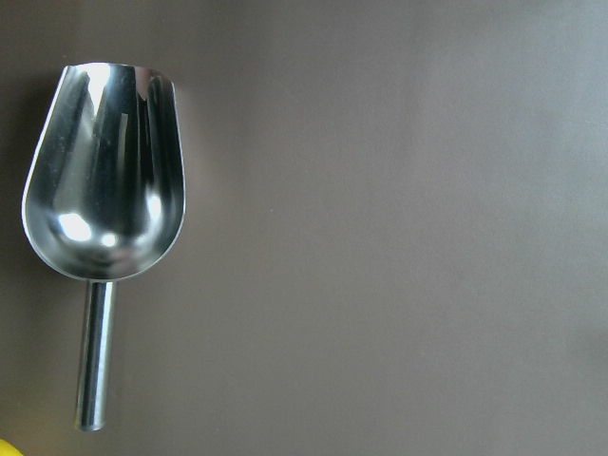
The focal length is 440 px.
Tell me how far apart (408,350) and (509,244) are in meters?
0.121

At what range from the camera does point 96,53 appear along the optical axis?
0.303 metres

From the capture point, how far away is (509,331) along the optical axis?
37.4cm

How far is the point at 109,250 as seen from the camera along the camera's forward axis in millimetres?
296

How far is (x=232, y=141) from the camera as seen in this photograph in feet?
1.060

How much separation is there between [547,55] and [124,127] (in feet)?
1.076

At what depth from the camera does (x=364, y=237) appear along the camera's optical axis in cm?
34.6

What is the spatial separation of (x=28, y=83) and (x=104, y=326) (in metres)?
0.174

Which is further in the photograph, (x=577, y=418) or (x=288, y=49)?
(x=577, y=418)

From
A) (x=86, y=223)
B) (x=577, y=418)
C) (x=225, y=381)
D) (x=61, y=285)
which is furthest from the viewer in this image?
(x=577, y=418)

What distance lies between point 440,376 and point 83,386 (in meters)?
0.271

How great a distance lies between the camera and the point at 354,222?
1.127 feet

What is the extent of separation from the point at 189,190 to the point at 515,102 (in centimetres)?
26.5

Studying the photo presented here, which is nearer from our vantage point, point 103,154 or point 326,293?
point 103,154

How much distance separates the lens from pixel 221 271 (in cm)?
33.3

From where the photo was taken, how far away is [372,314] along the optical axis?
354mm

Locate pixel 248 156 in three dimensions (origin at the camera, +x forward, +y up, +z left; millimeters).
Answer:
(326, 52, 42)

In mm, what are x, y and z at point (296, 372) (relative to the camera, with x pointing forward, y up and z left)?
(351, -117, 7)

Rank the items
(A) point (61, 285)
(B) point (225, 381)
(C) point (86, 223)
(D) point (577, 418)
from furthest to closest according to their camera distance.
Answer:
(D) point (577, 418) → (B) point (225, 381) → (A) point (61, 285) → (C) point (86, 223)

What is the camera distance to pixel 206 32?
31.2 cm

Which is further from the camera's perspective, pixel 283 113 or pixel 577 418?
pixel 577 418

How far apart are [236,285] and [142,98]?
14.9 cm

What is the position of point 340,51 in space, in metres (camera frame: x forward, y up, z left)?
(0.327, 0.130, -0.026)
